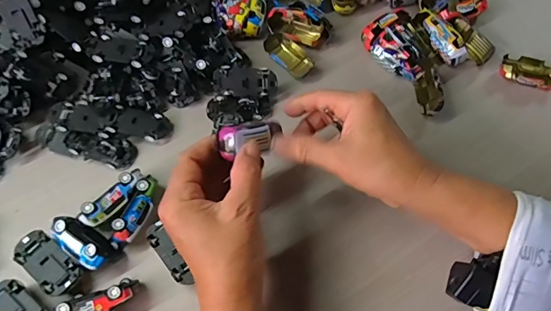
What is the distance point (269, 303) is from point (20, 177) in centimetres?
26.6

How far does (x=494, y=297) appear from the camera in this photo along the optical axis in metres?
0.290

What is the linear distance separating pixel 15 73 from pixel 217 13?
202 mm

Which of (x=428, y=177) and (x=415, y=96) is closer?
(x=428, y=177)

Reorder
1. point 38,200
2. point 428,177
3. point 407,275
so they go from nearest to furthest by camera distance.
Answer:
point 428,177
point 407,275
point 38,200

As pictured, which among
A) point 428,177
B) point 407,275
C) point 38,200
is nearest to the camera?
point 428,177

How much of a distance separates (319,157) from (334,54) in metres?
0.190

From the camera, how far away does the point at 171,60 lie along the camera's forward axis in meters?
0.436

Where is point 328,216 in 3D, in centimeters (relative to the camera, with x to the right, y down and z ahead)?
(4.9, 5.5, 36.9)

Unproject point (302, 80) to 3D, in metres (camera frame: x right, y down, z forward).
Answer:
(0.030, -0.081, 0.441)

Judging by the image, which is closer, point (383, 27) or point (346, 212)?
point (346, 212)

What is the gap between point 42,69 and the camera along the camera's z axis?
0.427m

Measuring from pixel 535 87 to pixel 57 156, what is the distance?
483 mm

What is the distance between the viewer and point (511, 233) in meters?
0.278

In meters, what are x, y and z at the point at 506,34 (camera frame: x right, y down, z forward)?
(0.264, -0.138, 0.442)

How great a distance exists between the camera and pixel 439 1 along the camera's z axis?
0.435 meters

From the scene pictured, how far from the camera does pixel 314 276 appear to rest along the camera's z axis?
0.355m

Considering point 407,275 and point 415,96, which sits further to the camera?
point 415,96

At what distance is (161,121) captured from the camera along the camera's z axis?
422 millimetres

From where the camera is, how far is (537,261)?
0.269 m

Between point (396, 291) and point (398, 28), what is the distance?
0.269 metres

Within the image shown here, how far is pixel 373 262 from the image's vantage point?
35.4 centimetres

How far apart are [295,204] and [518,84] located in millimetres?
266
